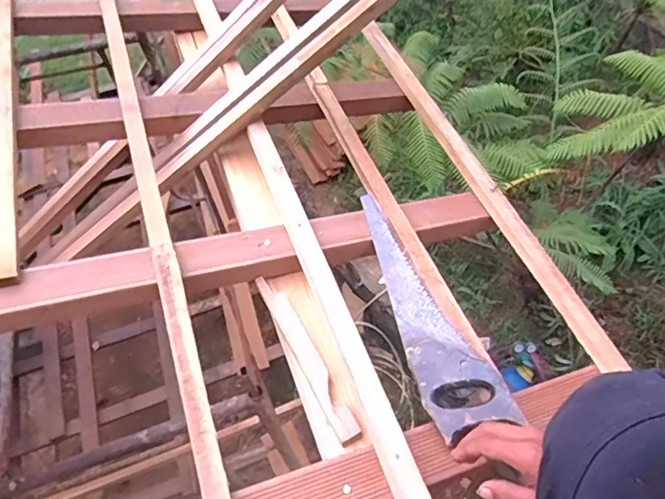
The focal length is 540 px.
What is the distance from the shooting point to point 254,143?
94.8 centimetres

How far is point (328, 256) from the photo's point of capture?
2.762ft

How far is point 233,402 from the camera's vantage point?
1.337m

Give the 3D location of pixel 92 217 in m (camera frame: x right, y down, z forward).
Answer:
(-0.472, -0.064, 1.086)

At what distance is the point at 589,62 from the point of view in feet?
8.359

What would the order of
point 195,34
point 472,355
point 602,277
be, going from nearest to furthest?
1. point 472,355
2. point 195,34
3. point 602,277

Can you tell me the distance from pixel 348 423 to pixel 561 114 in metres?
2.003

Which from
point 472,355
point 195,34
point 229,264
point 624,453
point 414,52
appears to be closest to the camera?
point 624,453

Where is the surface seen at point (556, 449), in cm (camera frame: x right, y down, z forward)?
(13.7, 12.2, 32.1)

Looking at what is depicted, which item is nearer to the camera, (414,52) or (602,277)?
(602,277)

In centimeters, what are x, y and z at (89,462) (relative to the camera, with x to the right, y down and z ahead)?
(-57.3, 50.3, 130.2)

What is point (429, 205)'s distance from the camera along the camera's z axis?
0.933 meters

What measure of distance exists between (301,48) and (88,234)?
54.7cm

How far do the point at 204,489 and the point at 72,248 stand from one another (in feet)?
2.168

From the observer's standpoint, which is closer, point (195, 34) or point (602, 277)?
point (195, 34)

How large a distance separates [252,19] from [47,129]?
0.433 m

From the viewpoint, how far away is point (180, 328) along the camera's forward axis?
69.7 centimetres

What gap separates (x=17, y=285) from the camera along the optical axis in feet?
2.416

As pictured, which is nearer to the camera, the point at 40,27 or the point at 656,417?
the point at 656,417

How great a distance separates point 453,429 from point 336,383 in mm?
172

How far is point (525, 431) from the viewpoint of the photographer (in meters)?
0.529

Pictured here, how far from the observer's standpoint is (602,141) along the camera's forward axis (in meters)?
1.795

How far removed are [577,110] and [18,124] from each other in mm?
2029
